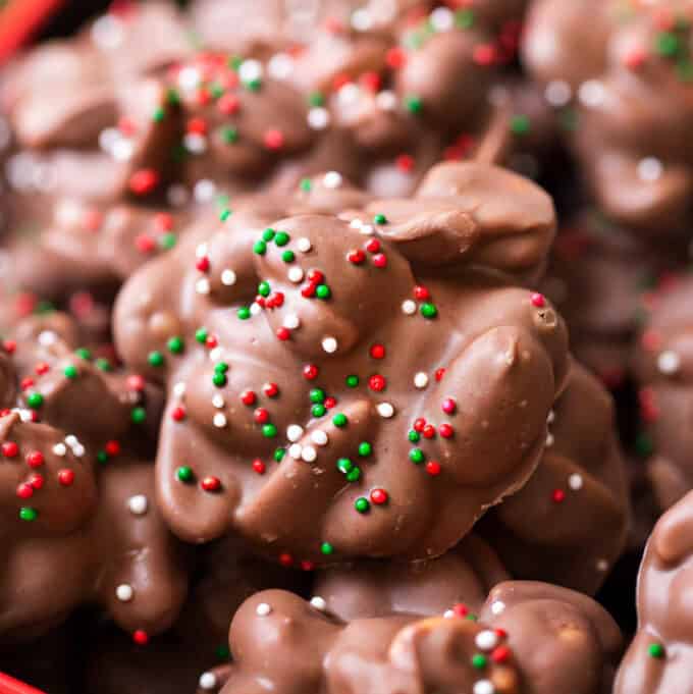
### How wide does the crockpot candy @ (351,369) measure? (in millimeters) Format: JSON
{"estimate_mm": 43}

